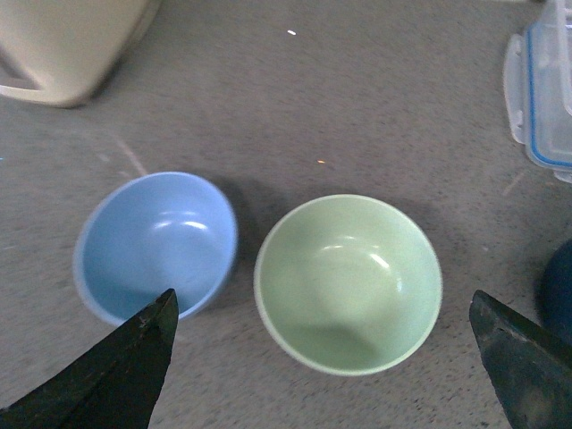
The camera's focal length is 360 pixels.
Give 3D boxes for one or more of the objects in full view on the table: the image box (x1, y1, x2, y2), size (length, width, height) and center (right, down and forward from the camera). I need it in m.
1. light green bowl: [254, 195, 442, 375], [0.131, 0.130, 0.057], [0.047, 0.057, 0.285] m

